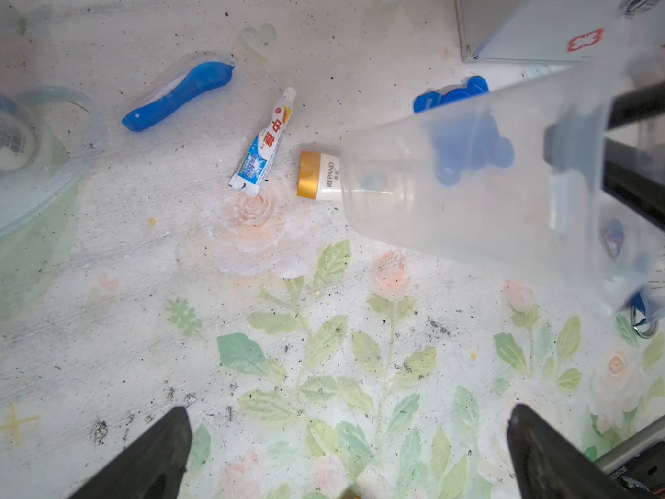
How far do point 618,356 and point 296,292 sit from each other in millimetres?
413

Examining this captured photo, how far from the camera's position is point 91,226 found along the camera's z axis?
0.29 m

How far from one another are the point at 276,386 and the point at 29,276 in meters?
0.22

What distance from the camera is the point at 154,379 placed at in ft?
0.96

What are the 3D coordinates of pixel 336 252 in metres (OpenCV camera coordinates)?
(0.004, 0.003, 0.329)

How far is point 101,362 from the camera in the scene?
287 millimetres

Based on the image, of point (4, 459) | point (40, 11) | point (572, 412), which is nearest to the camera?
point (4, 459)

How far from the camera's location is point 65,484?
0.28 metres

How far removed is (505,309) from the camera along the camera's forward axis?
361mm

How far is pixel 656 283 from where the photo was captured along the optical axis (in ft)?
1.18

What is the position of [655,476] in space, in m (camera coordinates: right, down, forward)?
(0.380, 0.249, 0.358)

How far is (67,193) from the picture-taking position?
0.29 m

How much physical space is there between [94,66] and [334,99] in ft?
0.71

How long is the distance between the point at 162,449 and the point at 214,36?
345 millimetres

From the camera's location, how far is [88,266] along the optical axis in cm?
28.9

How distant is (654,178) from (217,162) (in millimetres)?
311

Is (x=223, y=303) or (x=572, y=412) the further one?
(x=572, y=412)

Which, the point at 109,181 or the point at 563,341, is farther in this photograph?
the point at 563,341

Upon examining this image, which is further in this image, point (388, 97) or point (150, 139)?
point (388, 97)

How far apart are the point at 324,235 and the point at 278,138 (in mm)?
98

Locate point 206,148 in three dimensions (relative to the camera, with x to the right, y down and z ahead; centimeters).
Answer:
(-11.8, -9.0, 31.2)

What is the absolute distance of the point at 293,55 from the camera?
333mm

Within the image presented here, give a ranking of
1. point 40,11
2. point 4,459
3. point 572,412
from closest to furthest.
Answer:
point 4,459 → point 40,11 → point 572,412
